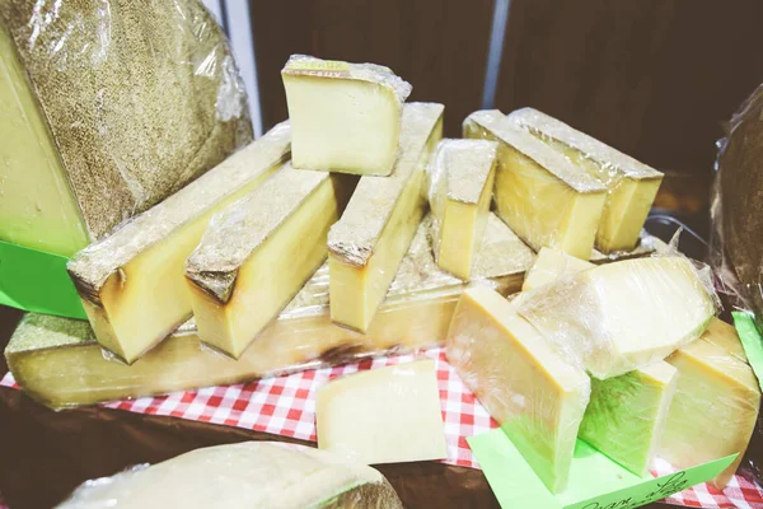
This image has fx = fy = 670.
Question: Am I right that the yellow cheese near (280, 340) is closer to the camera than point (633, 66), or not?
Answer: yes

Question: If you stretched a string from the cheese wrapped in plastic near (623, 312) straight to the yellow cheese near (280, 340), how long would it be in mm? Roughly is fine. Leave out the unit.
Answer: 286

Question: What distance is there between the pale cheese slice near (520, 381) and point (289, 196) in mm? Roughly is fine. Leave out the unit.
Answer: 243

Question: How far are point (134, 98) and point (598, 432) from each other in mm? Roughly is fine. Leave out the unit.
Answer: 465

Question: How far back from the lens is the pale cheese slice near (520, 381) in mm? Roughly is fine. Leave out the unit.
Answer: 525

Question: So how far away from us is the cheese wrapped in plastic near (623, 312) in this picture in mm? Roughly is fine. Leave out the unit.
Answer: 511

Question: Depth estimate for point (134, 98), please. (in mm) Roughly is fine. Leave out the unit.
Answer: 554

